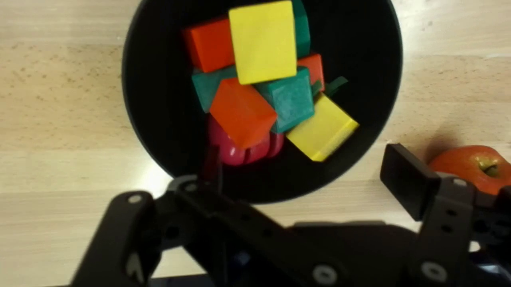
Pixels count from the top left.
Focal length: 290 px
Q: In this image, is the orange block at (x=241, y=113) narrower than 0.03 m?
A: No
Q: Distance from camera: which is greater, the orange block at (x=241, y=113) or the tilted yellow block at (x=321, y=127)? Tell me briefly.
A: The farther one is the tilted yellow block.
Q: How far is the green block at (x=293, y=99) from me, looking through this camera? Round it. Tell me briefly.
A: That's 0.18 m.
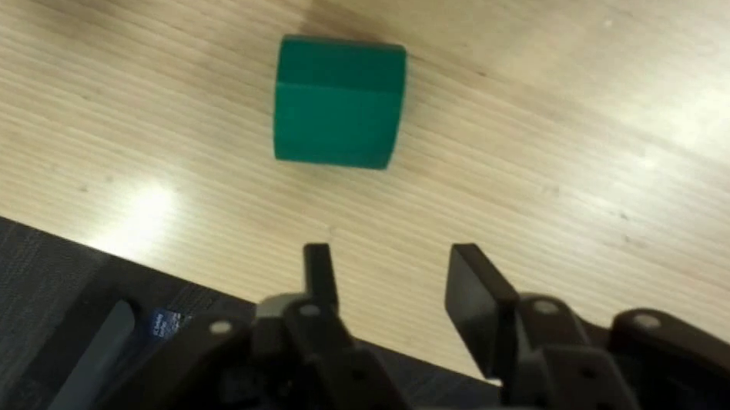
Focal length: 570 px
Q: In this image, is the green block narrower than 0.09 m?
A: Yes
Q: How far is the green block from me, looking through this camera? Round it. Tell me briefly.
A: That's 0.16 m.
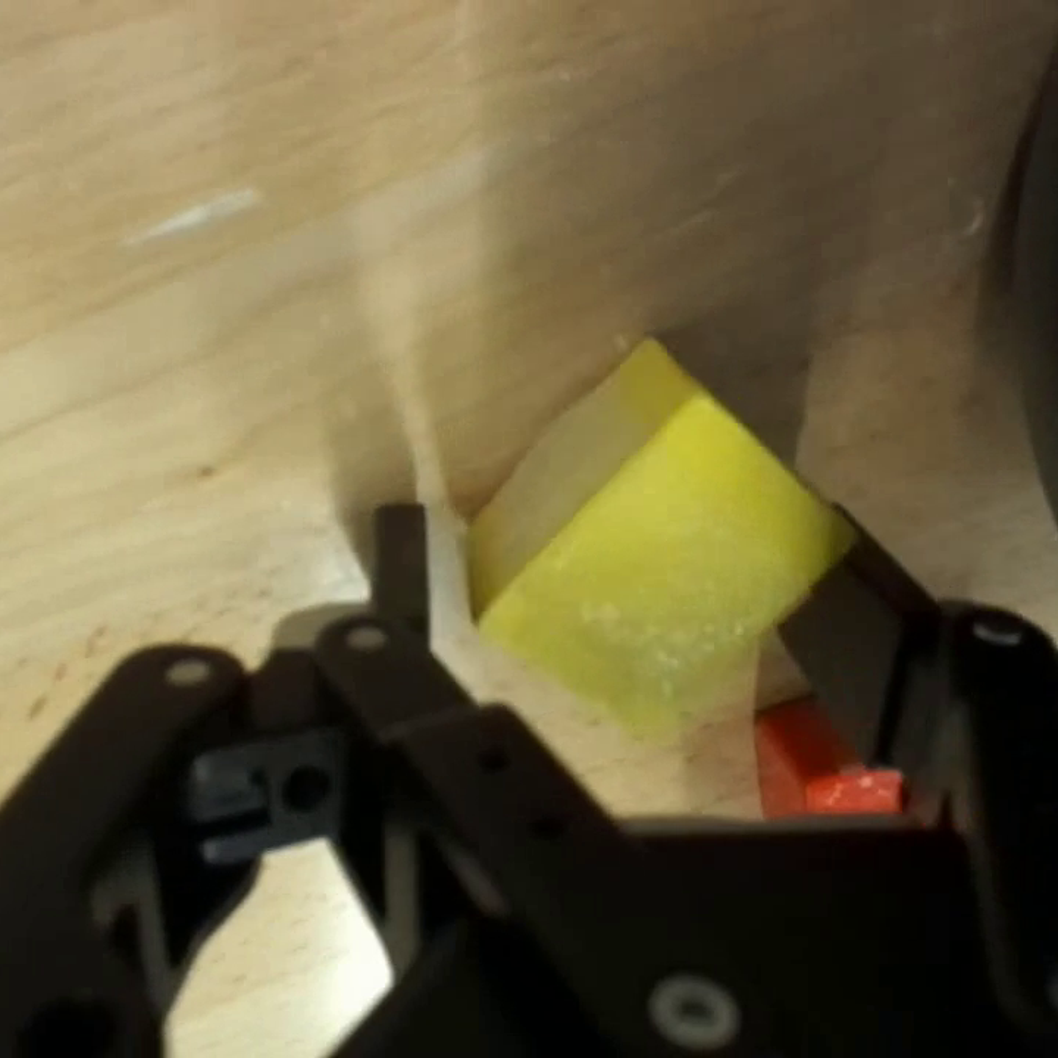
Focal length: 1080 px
Q: In this image, is the yellow block narrower than 0.02 m?
A: No
Q: How far is the yellow block from me, looking through this camera? Round it. Tell me briefly.
A: That's 0.13 m.
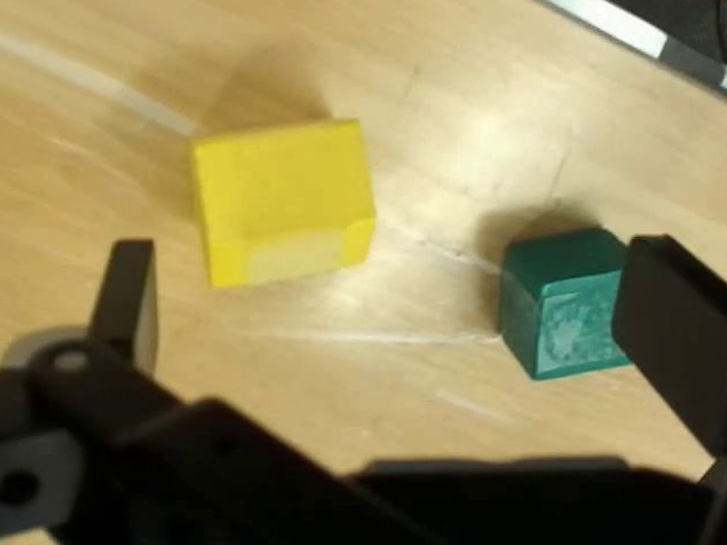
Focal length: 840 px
Q: In this image, is the loose yellow block at (x=284, y=200) narrower than 0.03 m?
A: No
Q: How far is the green block at (x=562, y=303) from me, looking through this camera? Round it. Tell me briefly.
A: That's 0.23 m.
